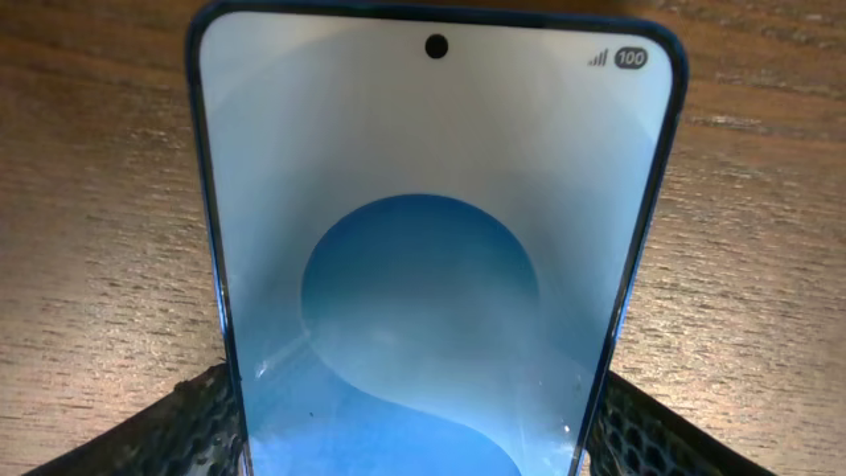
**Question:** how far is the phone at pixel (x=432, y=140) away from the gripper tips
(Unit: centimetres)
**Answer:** I estimate 5.7 centimetres.

